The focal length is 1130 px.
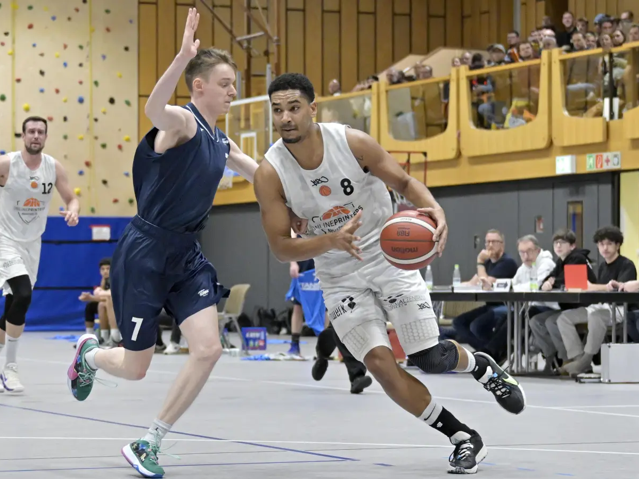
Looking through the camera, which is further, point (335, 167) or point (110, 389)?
point (110, 389)

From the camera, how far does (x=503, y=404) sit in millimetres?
5366

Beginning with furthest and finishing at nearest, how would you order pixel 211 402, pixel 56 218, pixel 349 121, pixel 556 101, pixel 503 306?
1. pixel 56 218
2. pixel 349 121
3. pixel 556 101
4. pixel 503 306
5. pixel 211 402

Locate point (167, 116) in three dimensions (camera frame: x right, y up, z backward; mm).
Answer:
(-665, 537, -4923)

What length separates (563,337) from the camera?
1100 cm

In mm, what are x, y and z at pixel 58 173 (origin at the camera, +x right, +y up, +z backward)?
(-2137, 539, -9210)

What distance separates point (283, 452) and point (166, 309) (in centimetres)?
93

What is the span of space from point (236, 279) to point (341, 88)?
15.6 ft

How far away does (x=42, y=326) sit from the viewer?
22.9 m

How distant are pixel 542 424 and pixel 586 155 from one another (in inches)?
391

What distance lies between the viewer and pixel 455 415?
24.6 ft

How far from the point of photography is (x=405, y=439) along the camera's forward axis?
6.16 m

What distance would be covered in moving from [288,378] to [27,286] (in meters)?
3.08

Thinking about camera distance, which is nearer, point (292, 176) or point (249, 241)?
point (292, 176)

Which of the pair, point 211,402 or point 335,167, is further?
point 211,402

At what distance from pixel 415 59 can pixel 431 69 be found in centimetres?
400

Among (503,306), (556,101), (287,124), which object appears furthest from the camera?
(556,101)

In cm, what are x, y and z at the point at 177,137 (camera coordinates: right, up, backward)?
(-65, 46, -512)

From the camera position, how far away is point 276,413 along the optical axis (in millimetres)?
7612

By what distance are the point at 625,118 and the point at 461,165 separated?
3.39 metres

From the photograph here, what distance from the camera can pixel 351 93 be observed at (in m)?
19.5

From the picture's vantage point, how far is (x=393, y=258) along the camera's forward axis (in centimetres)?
497

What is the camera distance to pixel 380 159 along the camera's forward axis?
5.12m
